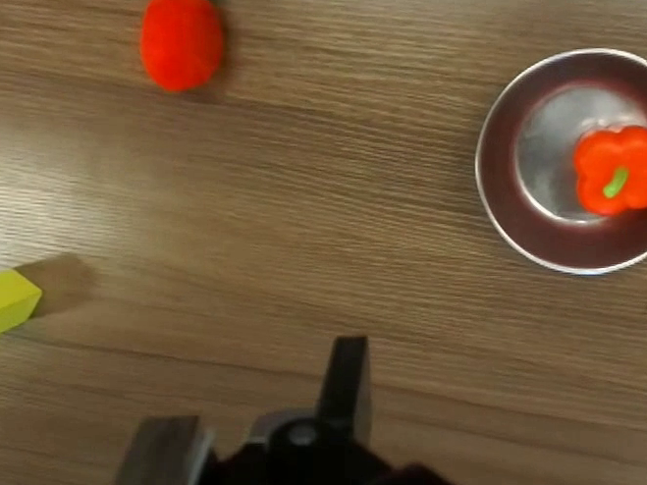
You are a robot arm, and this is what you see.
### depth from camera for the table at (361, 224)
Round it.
Estimated at 47 centimetres.

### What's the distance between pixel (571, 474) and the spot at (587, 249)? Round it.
Best guess: 16 centimetres.

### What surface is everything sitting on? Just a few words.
a brown wood-grain surface

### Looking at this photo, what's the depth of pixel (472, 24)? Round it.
I'd say 42 centimetres.

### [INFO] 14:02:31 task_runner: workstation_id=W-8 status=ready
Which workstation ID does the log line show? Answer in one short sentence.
The workstation ID in the log is W-8.

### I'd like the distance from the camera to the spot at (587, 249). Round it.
Somewhere near 41 centimetres.

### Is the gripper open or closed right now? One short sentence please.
The gripper is open, with a gap between its fingers.

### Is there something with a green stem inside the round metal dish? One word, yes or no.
Yes

